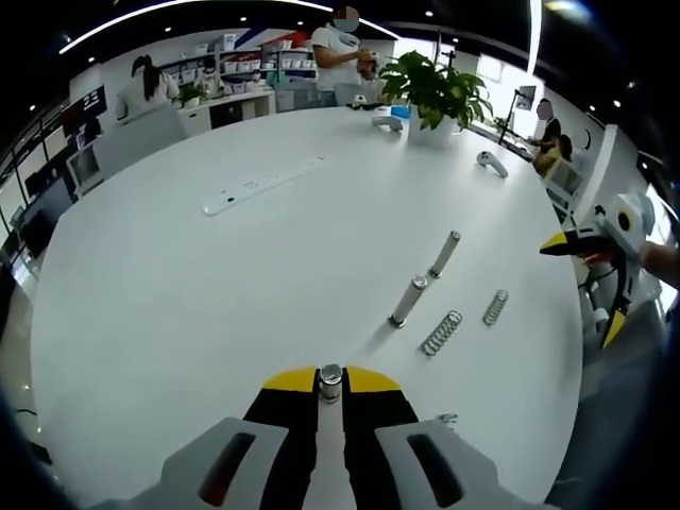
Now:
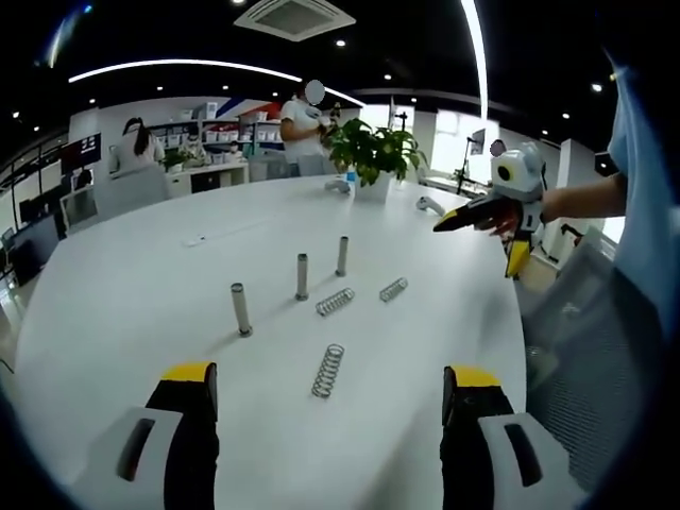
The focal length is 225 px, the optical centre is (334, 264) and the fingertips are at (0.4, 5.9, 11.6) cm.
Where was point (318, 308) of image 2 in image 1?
[423, 346]
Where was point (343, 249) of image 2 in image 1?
[449, 248]
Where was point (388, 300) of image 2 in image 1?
[493, 323]
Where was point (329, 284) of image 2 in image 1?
[424, 293]
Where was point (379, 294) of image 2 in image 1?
[483, 317]
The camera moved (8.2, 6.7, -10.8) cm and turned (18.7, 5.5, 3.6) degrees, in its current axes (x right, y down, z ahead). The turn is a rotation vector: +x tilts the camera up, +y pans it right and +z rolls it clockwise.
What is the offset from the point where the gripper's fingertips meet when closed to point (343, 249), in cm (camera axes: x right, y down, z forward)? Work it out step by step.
Same point in image 1: (449, 248)
Lens distortion: too large to triangulate
Depth ≈ 31.6 cm
Right of the camera = (x − centre x) × depth ÷ focal length = (343 − 334) × 31.6 ÷ 225 = 1.3 cm
Down from the camera = (y − centre y) × depth ÷ focal length = (249 − 264) × 31.6 ÷ 225 = -2.1 cm
Offset = (right, down, depth) − fingertips = (1.3, -2.1, 31.6) − (0.4, 5.9, 11.6) = (0.9, -8.0, 20.0) cm
If I closed now, would that point be between the fingertips? no
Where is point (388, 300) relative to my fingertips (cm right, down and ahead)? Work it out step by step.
Same point in image 1: (493, 323)
Lens distortion: too large to triangulate
Depth ≈ 28.6 cm
Right of the camera = (x − centre x) × depth ÷ focal length = (388 − 334) × 28.6 ÷ 225 = 6.9 cm
Down from the camera = (y − centre y) × depth ÷ focal length = (300 − 264) × 28.6 ÷ 225 = 4.6 cm
Offset = (right, down, depth) − fingertips = (6.9, 4.6, 28.6) − (0.4, 5.9, 11.6) = (6.5, -1.3, 17.0) cm
If I closed now, would that point be between the fingertips? no
